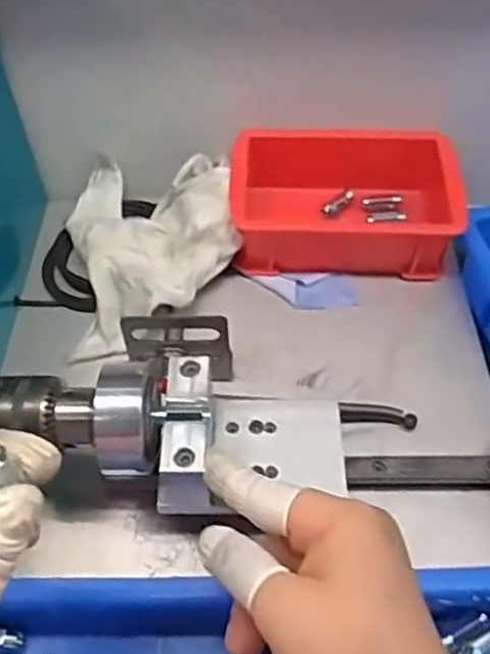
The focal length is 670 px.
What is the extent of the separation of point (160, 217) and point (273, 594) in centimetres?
29.4

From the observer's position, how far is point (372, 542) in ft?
0.82

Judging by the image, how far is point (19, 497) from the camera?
208 millimetres

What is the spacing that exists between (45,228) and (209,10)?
0.653 ft

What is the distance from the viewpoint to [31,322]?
448 mm

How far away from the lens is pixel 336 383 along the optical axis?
41.2cm

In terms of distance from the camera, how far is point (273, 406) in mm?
365

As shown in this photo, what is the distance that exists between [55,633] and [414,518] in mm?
196

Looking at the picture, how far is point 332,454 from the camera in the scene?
346mm

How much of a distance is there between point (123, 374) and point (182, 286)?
0.446 ft

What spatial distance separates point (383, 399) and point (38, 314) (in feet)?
0.77

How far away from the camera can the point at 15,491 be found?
20.8 cm

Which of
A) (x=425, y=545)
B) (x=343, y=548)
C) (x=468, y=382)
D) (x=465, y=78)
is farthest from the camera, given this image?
(x=465, y=78)

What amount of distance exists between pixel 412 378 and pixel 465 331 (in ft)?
0.18

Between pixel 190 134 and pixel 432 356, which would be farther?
pixel 190 134

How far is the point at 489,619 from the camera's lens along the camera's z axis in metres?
0.34

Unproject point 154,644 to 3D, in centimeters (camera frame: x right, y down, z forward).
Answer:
(-4.8, 16.8, 36.2)

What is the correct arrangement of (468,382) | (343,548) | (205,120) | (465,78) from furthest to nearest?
1. (465,78)
2. (205,120)
3. (468,382)
4. (343,548)

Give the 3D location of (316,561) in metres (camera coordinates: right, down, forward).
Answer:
(0.027, 0.087, 0.255)

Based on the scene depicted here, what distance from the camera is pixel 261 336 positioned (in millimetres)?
443

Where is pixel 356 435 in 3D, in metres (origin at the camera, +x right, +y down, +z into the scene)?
(0.063, 0.062, 0.388)

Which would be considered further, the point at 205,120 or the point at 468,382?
the point at 205,120

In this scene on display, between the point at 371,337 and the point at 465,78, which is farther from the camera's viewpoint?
the point at 465,78
